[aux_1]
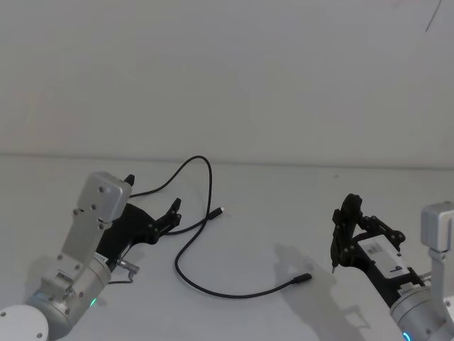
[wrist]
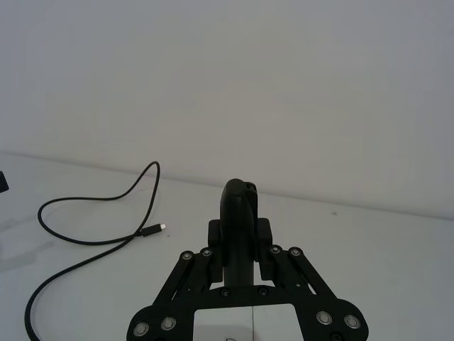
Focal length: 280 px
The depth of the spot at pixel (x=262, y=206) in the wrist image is 44.0 cm.
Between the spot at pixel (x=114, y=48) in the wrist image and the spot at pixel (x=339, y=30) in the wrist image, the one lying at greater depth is the spot at pixel (x=114, y=48) in the wrist image.
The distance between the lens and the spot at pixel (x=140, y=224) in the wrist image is 38.9 cm.
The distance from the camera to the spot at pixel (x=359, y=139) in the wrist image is 44.7 cm.
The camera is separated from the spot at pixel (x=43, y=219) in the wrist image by 40.1 cm.
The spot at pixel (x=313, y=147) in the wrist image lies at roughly 46.9 cm from the camera.
